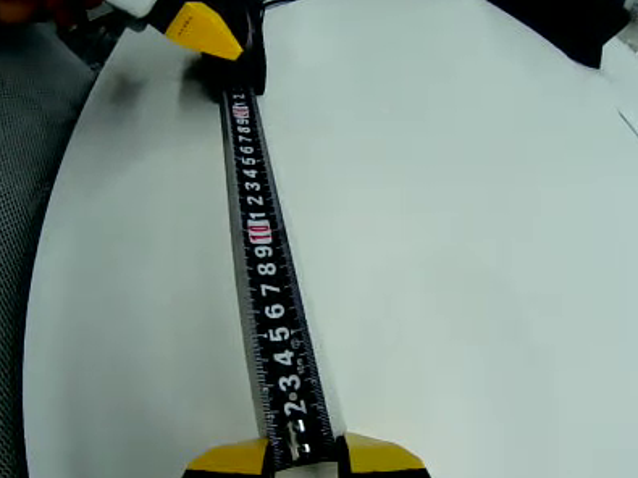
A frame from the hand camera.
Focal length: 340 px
At what distance from the camera does the blade seen at 260,230 appear (m)? Answer: 0.160
How much is the distance from the blade seen at 260,230 to the point at 462,50 (m)? Answer: 0.298
how far away is the point at 362,155 from the point at 465,401
(in m) Answer: 0.145
Guess how far the point at 275,254 is from the lens. (in m) Answer: 0.153
Does the gap between the lens and the point at 462,50 exceed 0.4 meters? Answer yes or no. Answer: No.
What depth does the camera see the point at 465,401 at (m)? Answer: 0.127
So is the point at 362,155 further from the camera than 0.1 meters, would you say? Answer yes or no. Answer: Yes.
What's the depth of the point at 176,157 in this frame (m)? Answer: 0.201
